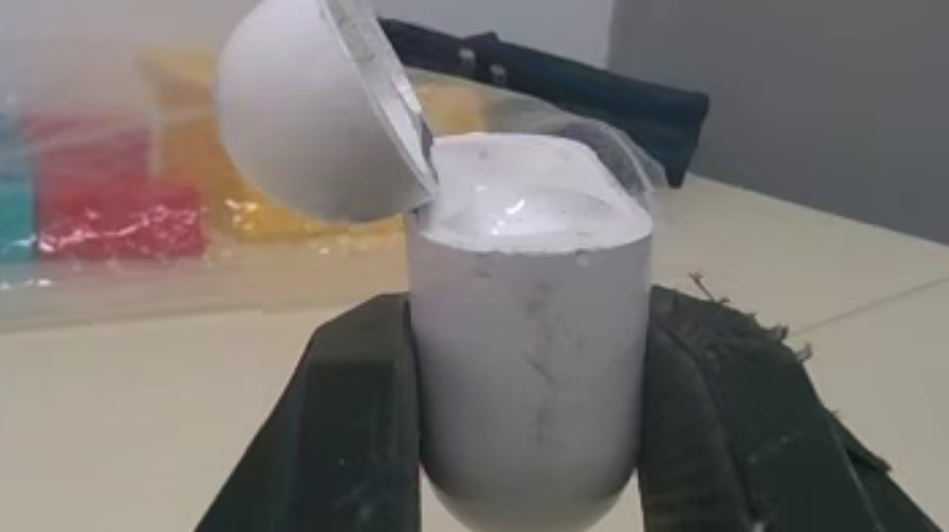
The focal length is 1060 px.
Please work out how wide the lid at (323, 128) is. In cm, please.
My estimate is 1.6 centimetres.
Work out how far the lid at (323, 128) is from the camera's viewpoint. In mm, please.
80 millimetres or so.
